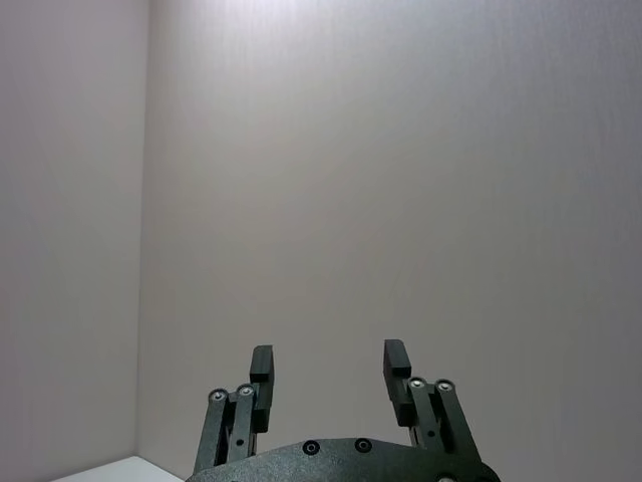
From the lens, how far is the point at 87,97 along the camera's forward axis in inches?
29.13

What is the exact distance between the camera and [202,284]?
2.171 feet

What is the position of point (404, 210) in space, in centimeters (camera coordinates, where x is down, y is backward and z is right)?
(-3.4, -43.1, 9.3)

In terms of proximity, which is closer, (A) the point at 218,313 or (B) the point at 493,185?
(B) the point at 493,185

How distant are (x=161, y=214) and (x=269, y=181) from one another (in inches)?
12.09

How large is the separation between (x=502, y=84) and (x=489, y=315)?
0.718 feet

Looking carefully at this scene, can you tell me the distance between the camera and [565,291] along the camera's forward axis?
32.6 centimetres

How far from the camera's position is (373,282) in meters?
0.45

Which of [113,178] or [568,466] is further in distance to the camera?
[113,178]

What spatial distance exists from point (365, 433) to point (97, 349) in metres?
0.55

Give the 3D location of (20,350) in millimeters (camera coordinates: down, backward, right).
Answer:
(179, -639, -487)

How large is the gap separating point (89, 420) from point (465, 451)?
0.79 meters

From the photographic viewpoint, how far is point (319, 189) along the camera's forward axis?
51.1cm

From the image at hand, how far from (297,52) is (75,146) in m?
0.46

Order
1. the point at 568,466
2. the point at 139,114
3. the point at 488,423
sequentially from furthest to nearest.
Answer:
the point at 139,114 > the point at 488,423 > the point at 568,466

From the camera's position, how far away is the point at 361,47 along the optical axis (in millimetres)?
485

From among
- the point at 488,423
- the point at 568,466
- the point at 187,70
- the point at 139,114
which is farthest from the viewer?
the point at 139,114

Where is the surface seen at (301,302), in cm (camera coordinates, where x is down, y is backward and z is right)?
(8.0, -51.5, -2.3)

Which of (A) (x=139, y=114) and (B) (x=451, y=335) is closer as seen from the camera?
(B) (x=451, y=335)

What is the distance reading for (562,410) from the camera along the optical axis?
1.047 feet

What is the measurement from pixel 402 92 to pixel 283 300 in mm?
301

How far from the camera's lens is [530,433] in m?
0.33

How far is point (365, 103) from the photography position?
0.47 metres
